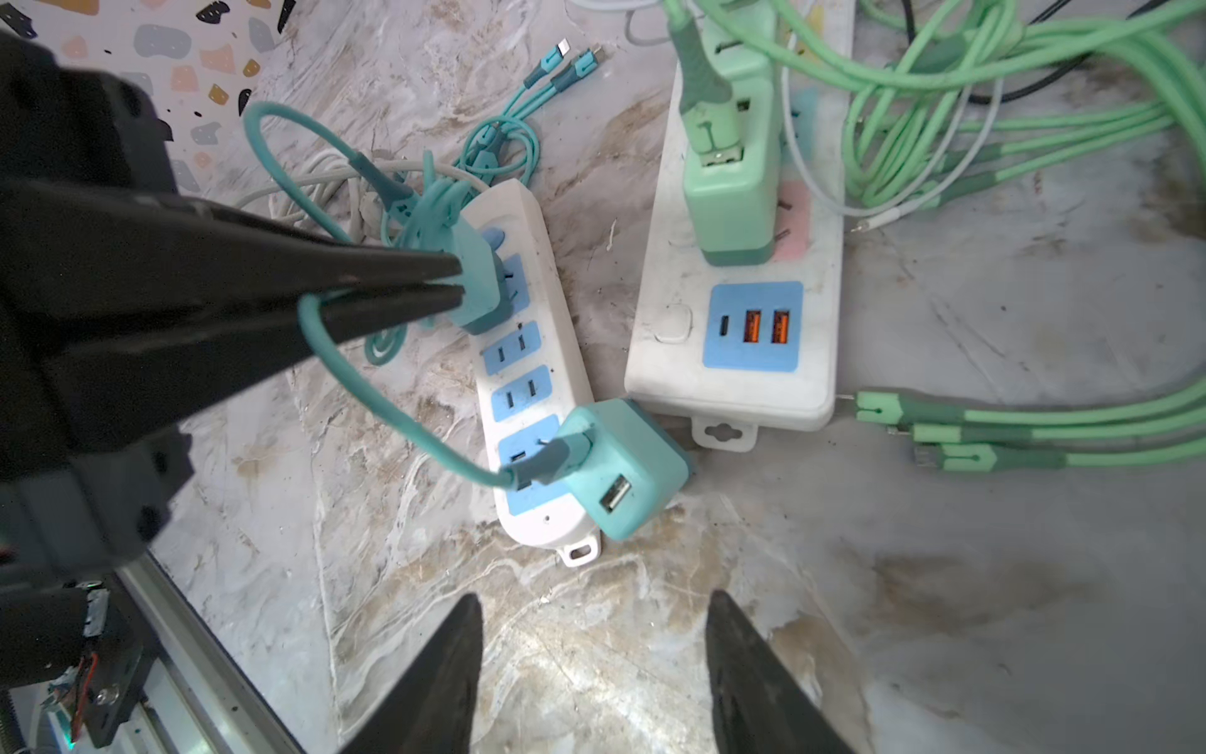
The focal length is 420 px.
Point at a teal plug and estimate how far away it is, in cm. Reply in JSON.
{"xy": [634, 469], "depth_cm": 13.3}
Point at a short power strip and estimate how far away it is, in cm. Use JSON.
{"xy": [529, 370], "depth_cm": 20.3}
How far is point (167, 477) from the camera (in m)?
0.118
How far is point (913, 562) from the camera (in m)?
0.145
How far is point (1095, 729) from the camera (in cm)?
11.9
